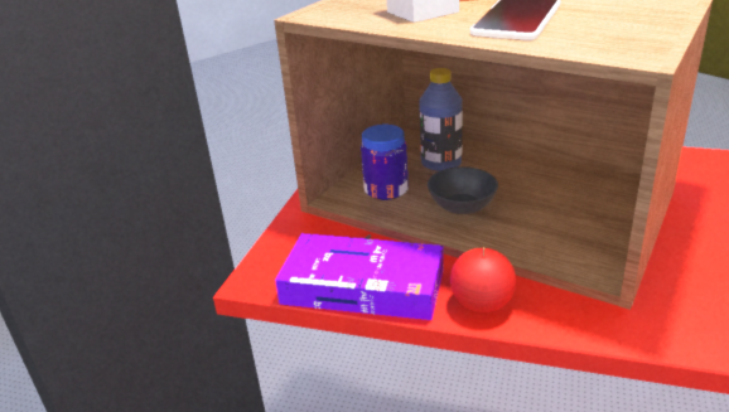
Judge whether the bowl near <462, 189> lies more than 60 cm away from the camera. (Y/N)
Y
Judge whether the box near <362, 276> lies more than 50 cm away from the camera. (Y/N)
Y
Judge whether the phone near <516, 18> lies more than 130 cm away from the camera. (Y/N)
N
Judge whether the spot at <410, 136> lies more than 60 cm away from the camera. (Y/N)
Y
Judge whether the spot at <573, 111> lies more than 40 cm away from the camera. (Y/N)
Y
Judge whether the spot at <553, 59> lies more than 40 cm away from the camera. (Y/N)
Y
